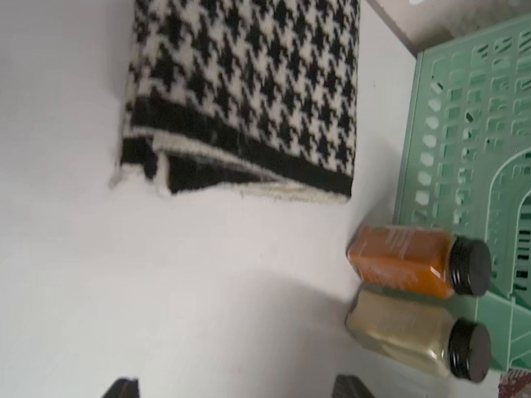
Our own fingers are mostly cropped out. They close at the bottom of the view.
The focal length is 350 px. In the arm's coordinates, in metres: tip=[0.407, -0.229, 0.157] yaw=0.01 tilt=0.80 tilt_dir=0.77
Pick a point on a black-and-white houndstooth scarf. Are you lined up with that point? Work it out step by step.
Black-and-white houndstooth scarf: at (242, 80)
Where the gripper would land if it went straight down: (98, 295)
Gap right in the image: about 0.073 m
Gap up in the image: about 0.123 m
Image right, in the arm's axes = (cos(yaw), sin(yaw)) = (cos(0.01), sin(0.01)) = (1.000, 0.010)
Image up, in the arm's axes = (-sin(yaw), cos(yaw)) = (-0.010, 1.000)
Move = gap right * image right + gap up * image up = 0.073 * (1.000, 0.010) + 0.123 * (-0.010, 1.000) = (0.072, 0.124) m
Target = tip + move = (0.407, -0.229) + (0.072, 0.124) = (0.479, -0.105) m
Length of the move = sqrt(0.072^2 + 0.124^2) = 0.143 m
Lined up (within 0.02 m)? 0.143 >= 0.02, so no
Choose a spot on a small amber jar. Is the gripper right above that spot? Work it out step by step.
Small amber jar: at (425, 261)
Where the gripper would land if it went straight down: (98, 295)
Gap right in the image: about 0.227 m
Gap up in the image: about 0.008 m
Image right, in the arm's axes = (cos(yaw), sin(yaw)) = (cos(0.01), sin(0.01)) = (1.000, 0.010)
Image up, in the arm's axes = (-sin(yaw), cos(yaw)) = (-0.010, 1.000)
Move = gap right * image right + gap up * image up = 0.227 * (1.000, 0.010) + 0.008 * (-0.010, 1.000) = (0.227, 0.010) m
Target = tip + move = (0.407, -0.229) + (0.227, 0.010) = (0.634, -0.219) m
Length of the move = sqrt(0.227^2 + 0.010^2) = 0.227 m
Lined up (within 0.02 m)? 0.227 >= 0.02, so no
